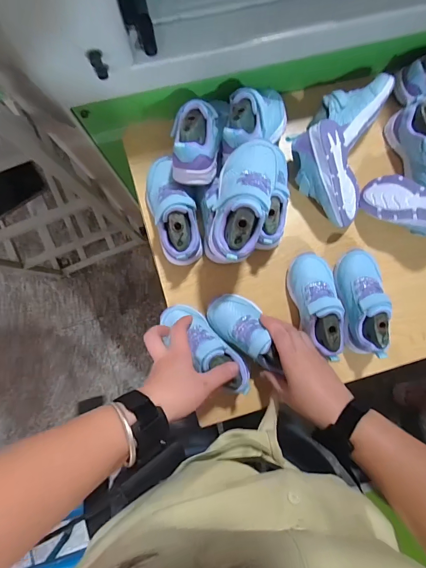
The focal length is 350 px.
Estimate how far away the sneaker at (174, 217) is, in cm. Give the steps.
Edges: (156, 159), (192, 264)
Real size parallel to the image plane ~ 15.5 cm
Size in pixels = sqrt((192 - 156)**2 + (264 - 159)**2) = 111 px
Distance = focal length * real size / size in pixels = 350 * 15.5 / 111 = 48.9 cm
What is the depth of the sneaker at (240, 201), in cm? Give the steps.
Edges: (260, 139), (217, 263)
Real size parallel to the image plane ~ 15.9 cm
Size in pixels = sqrt((260 - 217)**2 + (263 - 139)**2) = 131 px
Distance = focal length * real size / size in pixels = 350 * 15.9 / 131 = 42.5 cm
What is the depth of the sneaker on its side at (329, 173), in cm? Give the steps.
Edges: (315, 123), (344, 228)
Real size parallel to the image plane ~ 16.3 cm
Size in pixels = sqrt((344 - 315)**2 + (228 - 123)**2) = 109 px
Distance = focal length * real size / size in pixels = 350 * 16.3 / 109 = 52.3 cm
